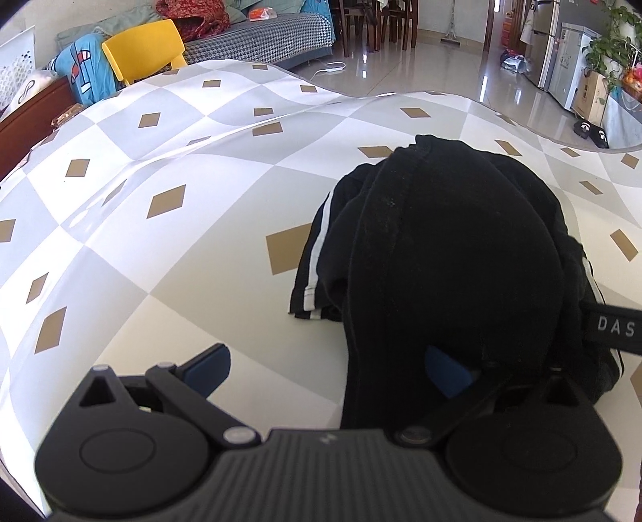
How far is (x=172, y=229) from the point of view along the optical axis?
262mm

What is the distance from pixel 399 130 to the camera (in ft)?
1.317

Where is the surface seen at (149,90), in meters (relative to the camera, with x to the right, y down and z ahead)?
(-0.427, -0.448, 0.518)

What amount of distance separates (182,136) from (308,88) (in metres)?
0.379

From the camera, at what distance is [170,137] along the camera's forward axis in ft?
1.636

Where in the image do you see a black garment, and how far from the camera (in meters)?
[449,240], 0.113 meters

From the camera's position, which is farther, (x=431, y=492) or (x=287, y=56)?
(x=287, y=56)

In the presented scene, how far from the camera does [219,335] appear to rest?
19.3 cm

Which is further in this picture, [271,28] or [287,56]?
[287,56]

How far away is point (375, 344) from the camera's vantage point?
0.428ft

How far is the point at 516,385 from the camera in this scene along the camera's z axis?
7.9 cm

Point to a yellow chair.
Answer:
[140, 48]

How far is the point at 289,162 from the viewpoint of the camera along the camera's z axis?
12.64 inches

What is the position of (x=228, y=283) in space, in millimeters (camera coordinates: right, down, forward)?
(-75, 5, 220)

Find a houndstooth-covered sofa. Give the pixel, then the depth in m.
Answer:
[261, 36], 1.049 m

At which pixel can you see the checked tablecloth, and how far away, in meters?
(160,169), 0.345 meters

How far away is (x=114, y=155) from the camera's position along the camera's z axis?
0.439m

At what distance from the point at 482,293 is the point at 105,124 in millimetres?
711

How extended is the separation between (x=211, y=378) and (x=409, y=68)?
7.543ft

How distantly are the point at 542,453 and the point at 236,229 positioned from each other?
0.261m

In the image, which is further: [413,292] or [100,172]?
[100,172]
